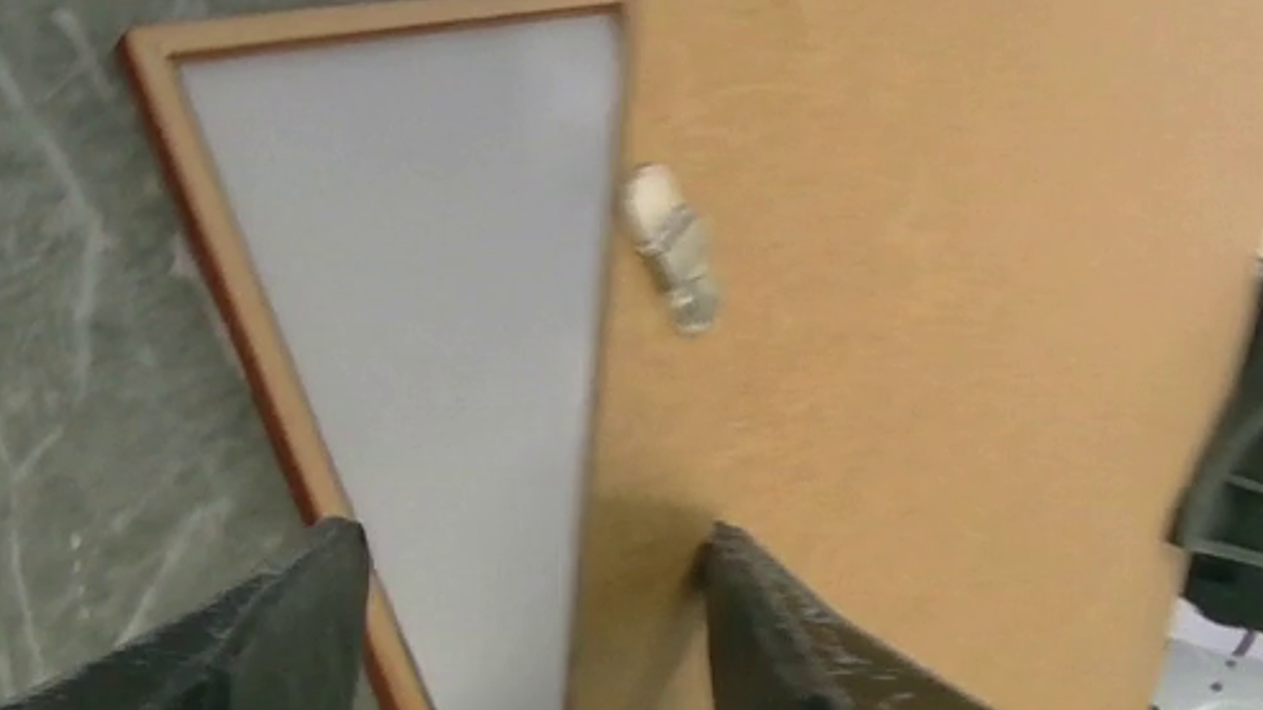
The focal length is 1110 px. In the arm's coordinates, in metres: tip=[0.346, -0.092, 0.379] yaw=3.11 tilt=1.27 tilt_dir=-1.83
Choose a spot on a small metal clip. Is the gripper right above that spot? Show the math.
Small metal clip: at (664, 226)
Spot straight below the gripper: (531, 542)
Gap right in the picture ≈ -0.006 m (measured in the arm's xy plane; from this camera angle, the point appears right of the landing spot)
Gap up in the picture ≈ 0.031 m
Picture right, in the arm's axes = (cos(yaw), sin(yaw)) = (cos(3.11), sin(3.11)) = (-1.000, 0.032)
Picture up, in the arm's axes = (-sin(yaw), cos(yaw)) = (-0.032, -1.000)
Move = gap right * picture right + gap up * picture up = -0.006 * (-1.000, 0.032) + 0.031 * (-0.032, -1.000) = (0.005, -0.031) m
Goal = tip + move = (0.346, -0.092) + (0.005, -0.031) = (0.351, -0.123) m
Length of the move = sqrt(0.005^2 + (-0.031)^2) = 0.031 m
Lined up (within 0.02 m)? 0.031 >= 0.02, so no
